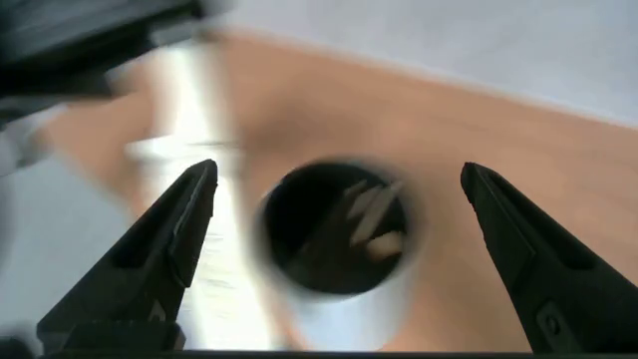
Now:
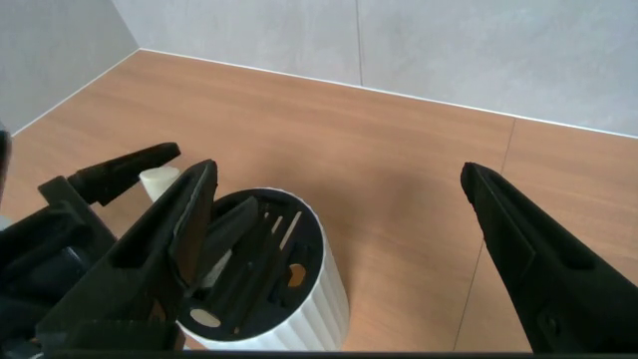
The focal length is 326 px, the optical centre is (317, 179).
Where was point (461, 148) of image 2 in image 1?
[530, 144]
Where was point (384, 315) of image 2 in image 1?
[443, 304]
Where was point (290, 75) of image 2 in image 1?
[350, 58]
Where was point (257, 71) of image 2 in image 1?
[316, 53]
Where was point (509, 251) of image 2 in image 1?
on the gripper
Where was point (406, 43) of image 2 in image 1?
[482, 31]
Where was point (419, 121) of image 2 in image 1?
[484, 114]
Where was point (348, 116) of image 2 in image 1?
[408, 103]
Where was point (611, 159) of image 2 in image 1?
out of view
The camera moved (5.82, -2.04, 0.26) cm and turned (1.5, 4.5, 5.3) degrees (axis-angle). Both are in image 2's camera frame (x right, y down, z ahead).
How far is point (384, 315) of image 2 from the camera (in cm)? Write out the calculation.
Match in image 1: (443, 304)
Lens distortion: small
Corrected for the turn = (443, 304) rotated by (-1.5, -4.5, -5.3) degrees = (427, 299)
Disparity in x = 427 - 384 = 43 px
Pixels from centre = 427 - 317 = 110 px
Depth = (focal length * move right - pixels from centre * move ahead) / disparity = (326 * 5.82 - 110 * 0.26) / 43 = (1897.32 - 28.6) / 43 = 1868.72 / 43 = 43.5 cm
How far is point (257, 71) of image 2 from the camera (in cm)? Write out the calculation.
Match in image 1: (316, 53)
Lens distortion: small
Corrected for the turn = (316, 53) rotated by (-1.5, -4.5, -5.3) degrees = (279, 64)
Disparity in x = 279 - 257 = 22 px
Pixels from centre = 279 - 317 = -38 px
Depth = (focal length * move right - pixels from centre * move ahead) / disparity = (326 * 5.82 - (-38) * 0.26) / 22 = (1897.32 - (-9.88)) / 22 = 1907.2 / 22 = 86.7 cm
